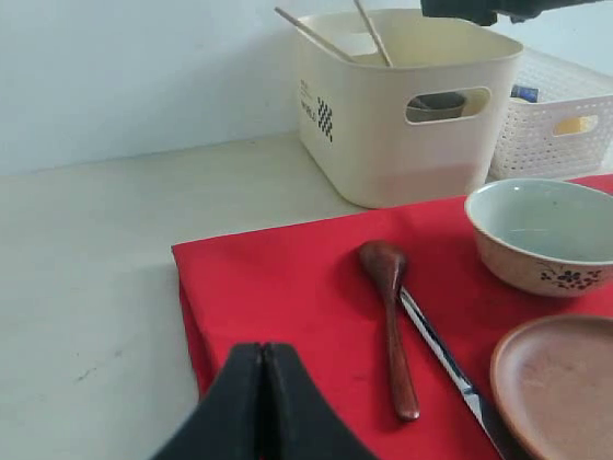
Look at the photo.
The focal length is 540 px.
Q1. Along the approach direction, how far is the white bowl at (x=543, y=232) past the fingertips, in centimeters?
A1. 32.9 cm

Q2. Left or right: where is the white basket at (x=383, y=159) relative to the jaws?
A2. right

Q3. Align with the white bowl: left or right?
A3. right

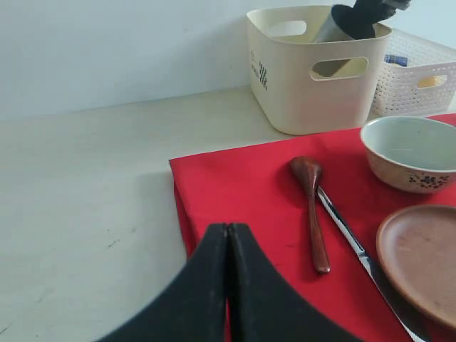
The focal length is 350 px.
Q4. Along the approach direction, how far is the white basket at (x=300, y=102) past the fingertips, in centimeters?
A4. 39.5 cm

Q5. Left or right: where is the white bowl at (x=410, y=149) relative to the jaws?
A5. right

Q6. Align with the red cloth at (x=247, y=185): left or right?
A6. right

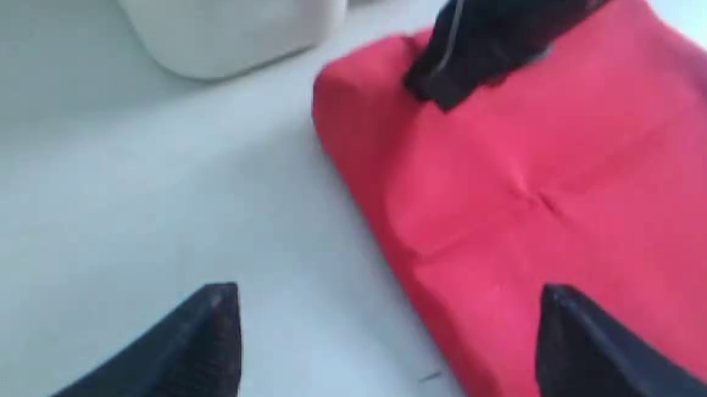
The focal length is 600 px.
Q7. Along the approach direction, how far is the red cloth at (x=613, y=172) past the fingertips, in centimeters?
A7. 28.5 cm

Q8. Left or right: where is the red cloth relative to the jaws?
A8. right

